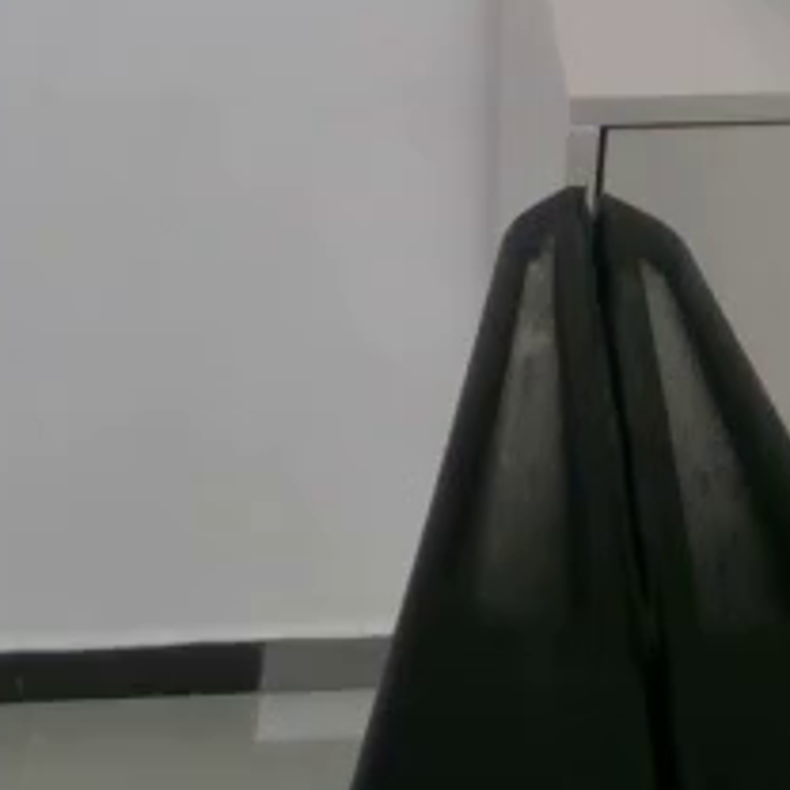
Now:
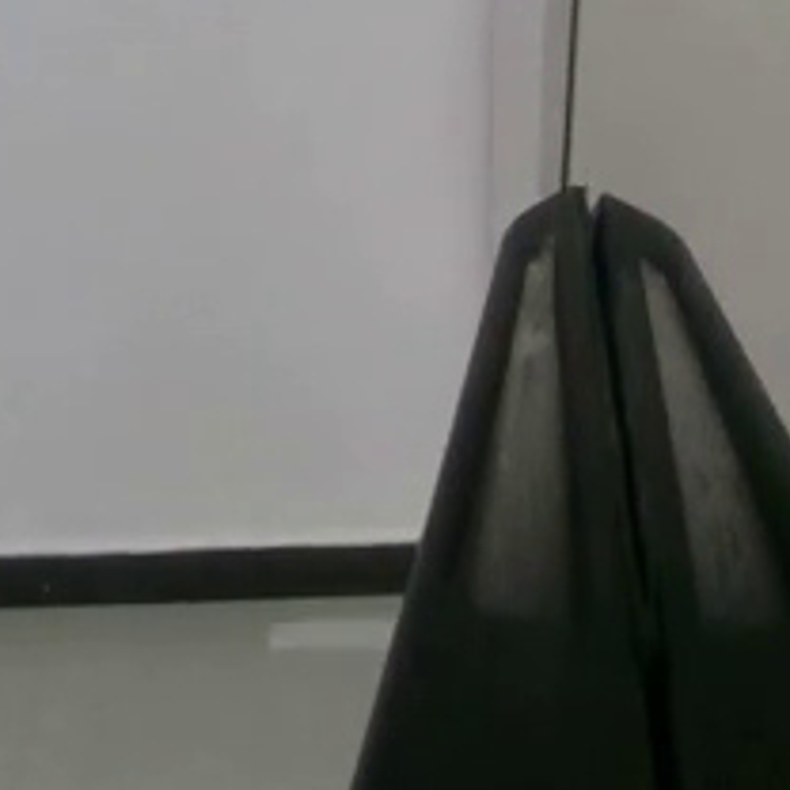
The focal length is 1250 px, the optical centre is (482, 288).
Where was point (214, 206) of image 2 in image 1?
[191, 299]
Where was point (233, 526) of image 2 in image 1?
[216, 620]
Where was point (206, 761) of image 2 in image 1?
out of view
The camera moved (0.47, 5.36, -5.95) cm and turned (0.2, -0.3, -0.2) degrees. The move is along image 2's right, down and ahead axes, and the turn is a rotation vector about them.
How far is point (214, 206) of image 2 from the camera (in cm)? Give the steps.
Same point in image 1: (191, 299)
Lens distortion: small
Corrected for the turn = (191, 299) rotated by (-0.2, 0.3, 0.2) degrees = (198, 302)
Disparity in y = 302 - 206 = 96 px
Pixels from centre = 302 - 288 = 14 px
Depth = (focal length * move down - pixels from centre * move ahead) / disparity = (1250 * 5.36 - 14 * (-5.95)) / 96 = (6700 - (-83.3)) / 96 = 6783.3 / 96 = 70.7 cm
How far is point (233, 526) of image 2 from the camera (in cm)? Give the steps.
Same point in image 1: (216, 620)
Lens distortion: small
Corrected for the turn = (216, 620) rotated by (-0.2, 0.3, 0.2) degrees = (221, 623)
Disparity in y = 623 - 526 = 97 px
Pixels from centre = 623 - 288 = 335 px
Depth = (focal length * move down - pixels from centre * move ahead) / disparity = (1250 * 5.36 - 335 * (-5.95)) / 97 = (6700 - (-1993.25)) / 97 = 8693.25 / 97 = 89.6 cm
